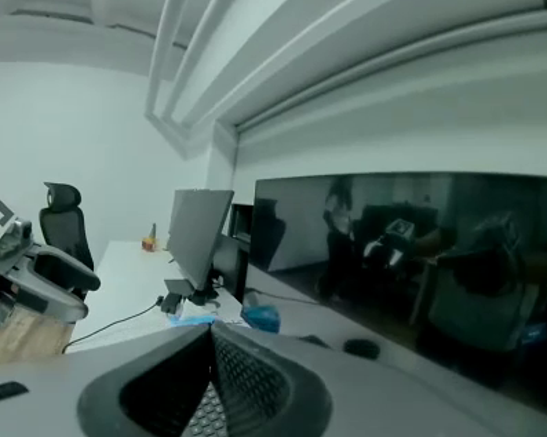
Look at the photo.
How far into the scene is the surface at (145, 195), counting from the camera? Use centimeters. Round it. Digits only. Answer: 180
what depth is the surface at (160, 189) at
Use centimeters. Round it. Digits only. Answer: 189
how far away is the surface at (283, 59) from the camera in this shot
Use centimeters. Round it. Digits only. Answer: 83
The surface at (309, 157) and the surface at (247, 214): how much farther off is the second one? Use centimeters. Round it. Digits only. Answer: 38
